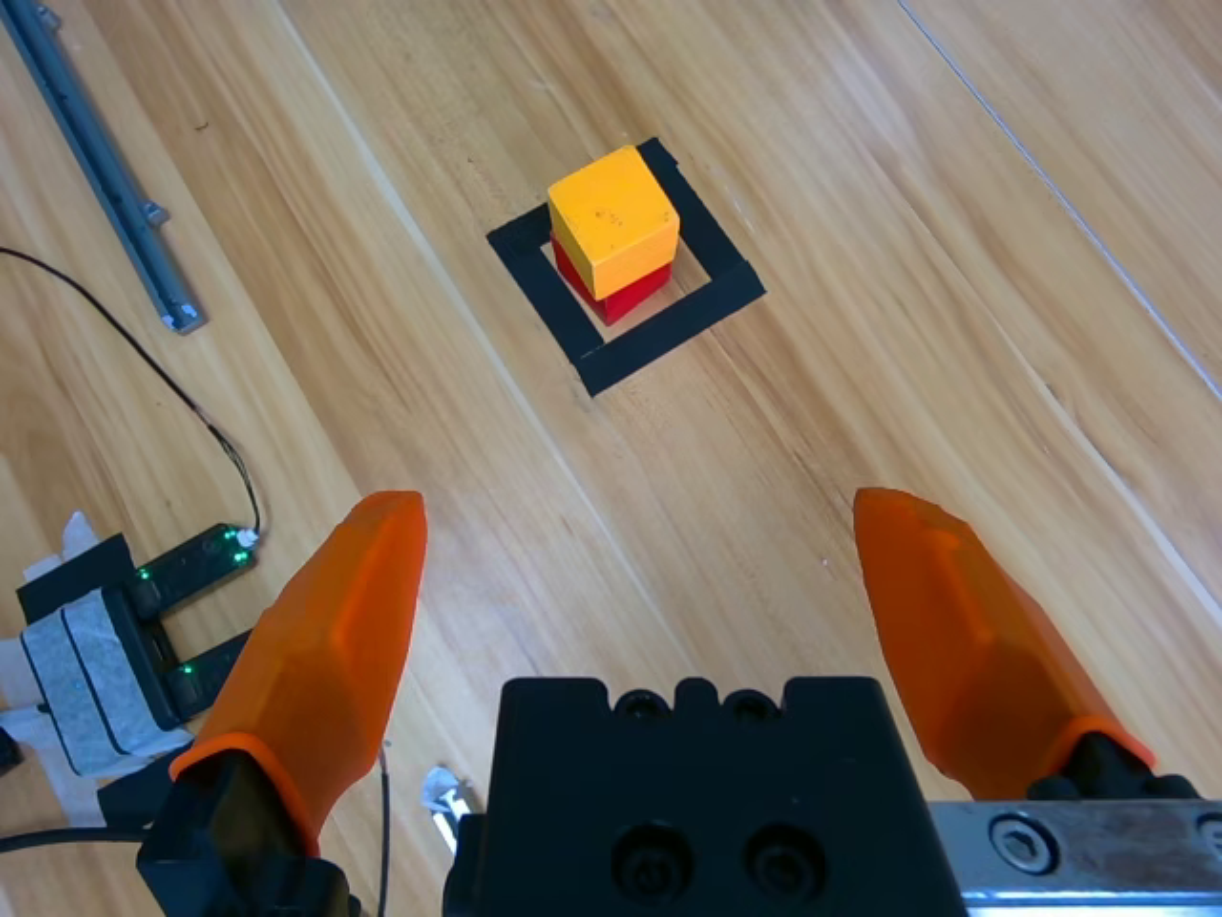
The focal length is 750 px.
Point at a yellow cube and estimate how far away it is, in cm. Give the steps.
Position in the image: (613, 214)
Edge pixels: (584, 167), (644, 275)
Span in the image = sqrt((644 - 584)^2 + (275 - 167)^2) = 124 px
Real span: about 5.1 cm
Distance = focal length * real span / span in the image = 750 * 5.1 / 124 = 30.8 cm
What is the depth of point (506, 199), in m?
0.384
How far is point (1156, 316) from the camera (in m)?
0.367
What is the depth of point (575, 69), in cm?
39.6
